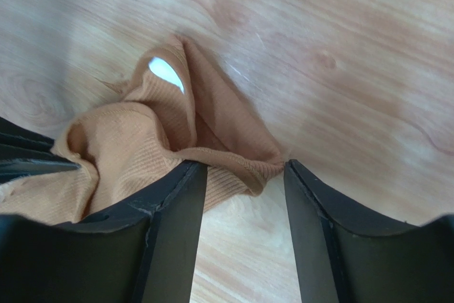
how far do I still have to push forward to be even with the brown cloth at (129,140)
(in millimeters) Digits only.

21

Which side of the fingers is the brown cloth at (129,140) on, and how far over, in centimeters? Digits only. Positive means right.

-6.5

